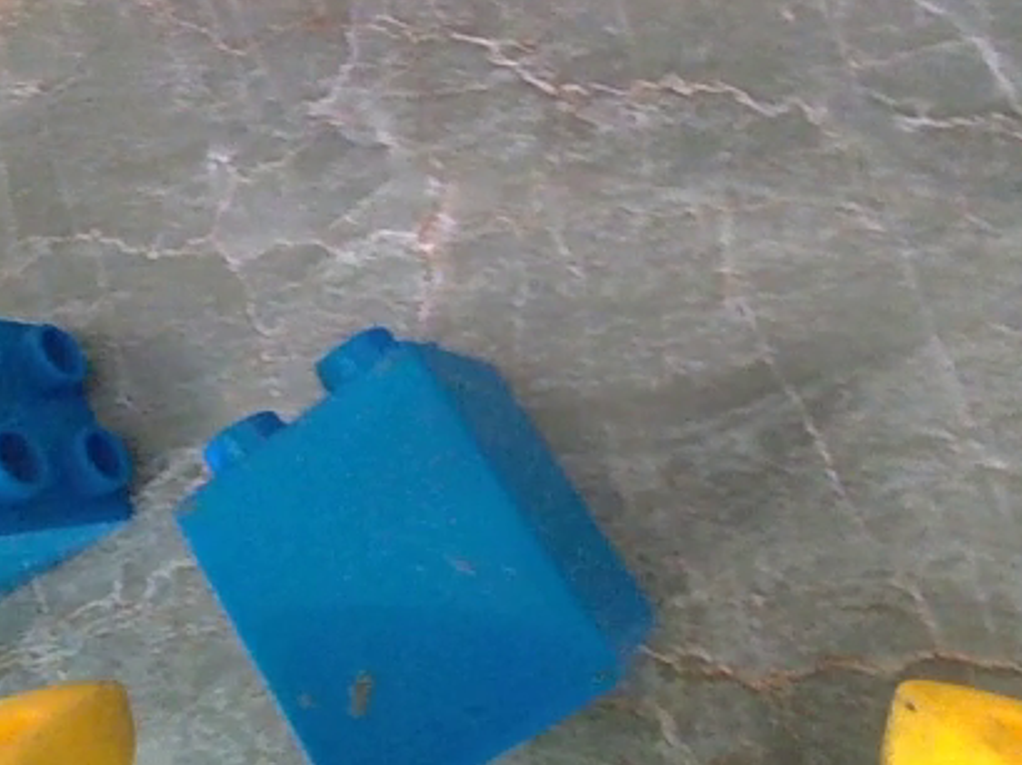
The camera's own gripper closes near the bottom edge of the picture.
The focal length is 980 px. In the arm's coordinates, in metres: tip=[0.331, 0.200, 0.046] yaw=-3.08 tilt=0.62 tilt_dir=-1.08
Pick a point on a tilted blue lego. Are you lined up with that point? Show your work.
Tilted blue lego: pixel (410, 571)
Where the gripper would land if lowered vertically: (510, 729)
Offset right in the picture ~ -0.009 m
Offset up in the picture ~ 0.016 m
Picture right, in the arm's axes = (cos(yaw), sin(yaw)) = (cos(-3.08), sin(-3.08)) = (-0.998, -0.062)
Picture up, in the arm's axes = (-sin(yaw), cos(yaw)) = (0.062, -0.998)
Move = offset right * picture right + offset up * picture up = -0.009 * (-0.998, -0.062) + 0.016 * (0.062, -0.998) = (0.010, -0.015) m
Target = tip + move = (0.331, 0.200) + (0.010, -0.015) = (0.341, 0.185) m
Distance to move = sqrt(0.010**2 + (-0.015)**2) = 0.018 m
Lined up (within 0.02 m)? 0.018 < 0.02, so yes
